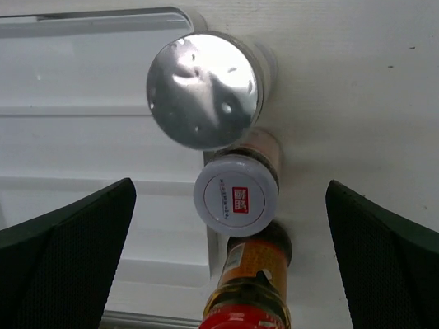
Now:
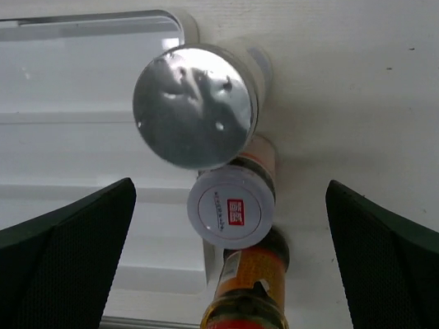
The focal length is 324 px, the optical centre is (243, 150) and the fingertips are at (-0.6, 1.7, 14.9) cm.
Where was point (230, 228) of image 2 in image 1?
[234, 216]
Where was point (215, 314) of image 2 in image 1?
[218, 301]
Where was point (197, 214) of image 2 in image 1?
[202, 201]
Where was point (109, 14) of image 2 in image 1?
[124, 10]
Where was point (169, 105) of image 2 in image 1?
[180, 87]
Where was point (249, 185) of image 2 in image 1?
[254, 173]
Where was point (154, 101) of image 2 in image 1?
[166, 83]
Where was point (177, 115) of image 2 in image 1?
[187, 96]
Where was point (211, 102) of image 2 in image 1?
[219, 85]
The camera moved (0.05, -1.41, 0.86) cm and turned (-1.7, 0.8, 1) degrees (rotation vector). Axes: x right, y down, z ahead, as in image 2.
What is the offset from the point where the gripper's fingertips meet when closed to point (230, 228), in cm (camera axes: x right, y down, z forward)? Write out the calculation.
Match in image 1: (234, 216)
Lens distortion: small
Without the rotation = (234, 216) rotated by (1.7, -0.8, -1) degrees = (231, 206)
Parallax in y = 206 − 228 = -22 px
Pixels from centre = 206 − 150 = 56 px
Depth = (focal length × move down − pixels from centre × move ahead) / parallax = (324 × (-1.41) − 56 × 0.86) / (-22) = (-456.84 − 48.16) / (-22) = -505 / (-22) = 23.0 cm
Right of the camera = (x − centre x) × depth / focal length = (230 − 243) × 23.0 / 324 = -0.9 cm
Down from the camera = (y − centre y) × depth / focal length = (228 − 150) × 23.0 / 324 = 5.5 cm
From the fingertips = (right, down, depth) − fingertips = (-0.9, 5.5, 23.0) − (-0.6, 1.7, 14.9) = (-0.3, 3.8, 8.1) cm
Is that point where the fingertips would close? no
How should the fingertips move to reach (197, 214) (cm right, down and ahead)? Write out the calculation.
Match in image 1: (202, 201)
Lens distortion: small
Without the rotation = (202, 201) rotated by (1.7, -0.8, -1) degrees = (198, 192)
Parallax in y = 192 − 214 = -22 px
Pixels from centre = 192 − 150 = 42 px
Depth = (focal length × move down − pixels from centre × move ahead) / parallax = (324 × (-1.41) − 42 × 0.86) / (-22) = (-456.84 − 36.12) / (-22) = -492.96 / (-22) = 22.4 cm
Right of the camera = (x − centre x) × depth / focal length = (197 − 243) × 22.4 / 324 = -3.2 cm
Down from the camera = (y − centre y) × depth / focal length = (214 − 150) × 22.4 / 324 = 4.4 cm
From the fingertips = (right, down, depth) − fingertips = (-3.2, 4.4, 22.4) − (-0.6, 1.7, 14.9) = (-2.6, 2.7, 7.5) cm
Is that point where the fingertips would close? no
